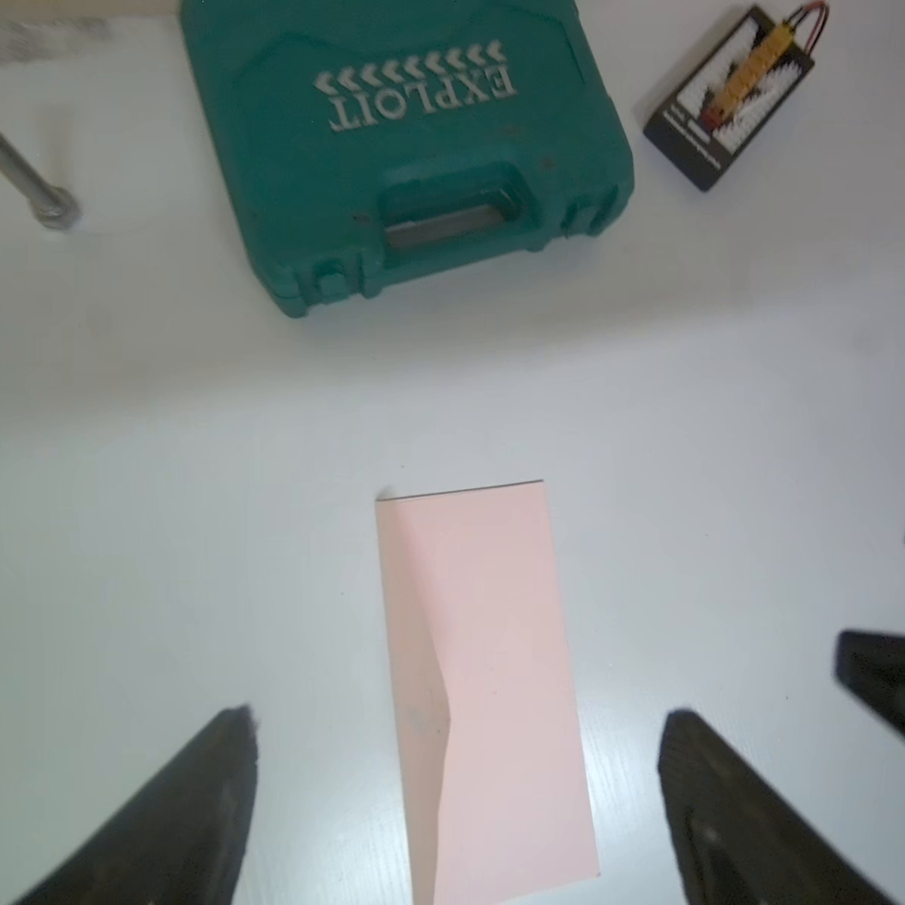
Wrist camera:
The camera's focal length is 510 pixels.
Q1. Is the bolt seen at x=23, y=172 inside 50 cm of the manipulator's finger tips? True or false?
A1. True

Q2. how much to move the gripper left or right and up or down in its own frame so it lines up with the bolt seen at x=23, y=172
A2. 23.5 cm left / 8.9 cm up

